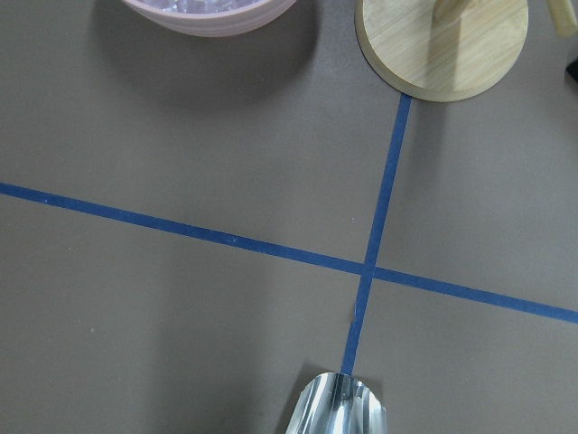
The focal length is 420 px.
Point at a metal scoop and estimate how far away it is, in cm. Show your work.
Pixel: (336, 404)
Endpoints: (297, 403), (380, 403)
Span in the image = 380 − 297 = 83 px
Physical span ≈ 6.8 cm
Depth = focal length × physical span ÷ span in the image = 420 × 6.8 ÷ 83 = 34.4 cm
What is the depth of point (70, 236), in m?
0.36
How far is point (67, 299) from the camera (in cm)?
36.2
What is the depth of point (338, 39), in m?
0.38
